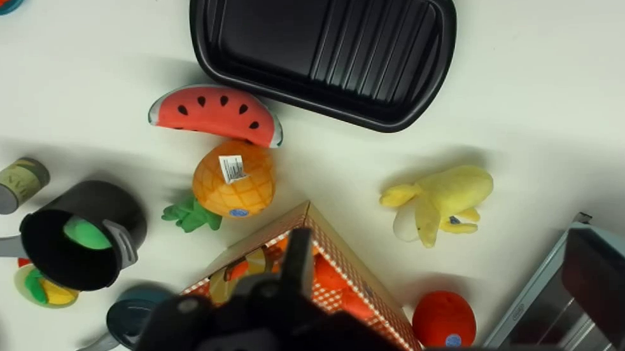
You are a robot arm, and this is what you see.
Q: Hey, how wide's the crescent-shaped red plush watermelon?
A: 2.0 inches
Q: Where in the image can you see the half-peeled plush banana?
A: (454, 191)
